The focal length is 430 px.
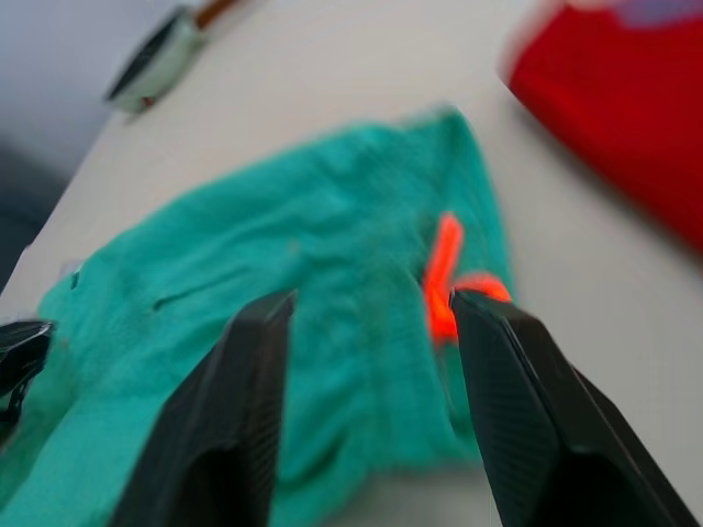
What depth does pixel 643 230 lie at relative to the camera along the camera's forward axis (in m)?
0.13

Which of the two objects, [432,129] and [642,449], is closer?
[642,449]

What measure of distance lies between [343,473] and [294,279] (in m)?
0.09

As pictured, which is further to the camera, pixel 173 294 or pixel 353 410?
pixel 173 294

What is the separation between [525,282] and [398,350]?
48 mm

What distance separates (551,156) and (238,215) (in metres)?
0.17

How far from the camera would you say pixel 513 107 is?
0.19 meters

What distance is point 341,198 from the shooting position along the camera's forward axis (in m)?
0.21

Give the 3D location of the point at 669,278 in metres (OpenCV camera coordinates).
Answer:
(0.090, 0.005, 0.120)

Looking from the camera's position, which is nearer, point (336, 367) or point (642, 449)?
point (642, 449)

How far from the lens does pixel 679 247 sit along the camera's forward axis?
0.401ft

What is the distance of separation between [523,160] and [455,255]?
5.1cm

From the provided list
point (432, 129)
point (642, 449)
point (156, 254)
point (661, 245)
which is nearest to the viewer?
point (642, 449)

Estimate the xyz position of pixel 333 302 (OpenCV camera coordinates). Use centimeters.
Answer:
(-0.7, 1.7, 17.3)

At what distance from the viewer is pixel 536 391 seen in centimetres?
6.3

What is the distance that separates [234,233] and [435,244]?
0.13 metres

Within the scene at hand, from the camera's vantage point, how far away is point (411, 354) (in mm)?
140

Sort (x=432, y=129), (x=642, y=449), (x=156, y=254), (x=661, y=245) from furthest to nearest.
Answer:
(x=156, y=254) > (x=432, y=129) > (x=661, y=245) > (x=642, y=449)

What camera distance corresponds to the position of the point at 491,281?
144mm

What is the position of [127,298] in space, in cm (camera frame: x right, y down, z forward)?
(-14.4, 2.5, 27.7)

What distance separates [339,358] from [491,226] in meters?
0.07

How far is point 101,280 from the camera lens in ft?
0.99

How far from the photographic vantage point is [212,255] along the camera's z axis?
0.838 ft
